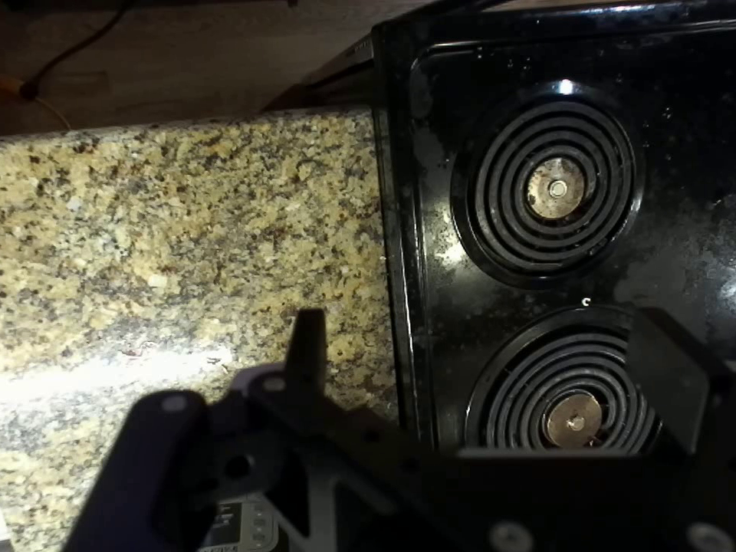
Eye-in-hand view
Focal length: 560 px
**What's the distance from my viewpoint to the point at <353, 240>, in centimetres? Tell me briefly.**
55.0 centimetres.

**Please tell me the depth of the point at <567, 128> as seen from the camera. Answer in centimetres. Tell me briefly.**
Its depth is about 46.4 centimetres.

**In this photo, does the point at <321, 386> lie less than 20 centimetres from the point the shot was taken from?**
Yes

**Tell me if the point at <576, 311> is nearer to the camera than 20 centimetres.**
No

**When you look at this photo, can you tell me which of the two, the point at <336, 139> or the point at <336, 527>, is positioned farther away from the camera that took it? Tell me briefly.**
The point at <336, 139>, it's more distant.

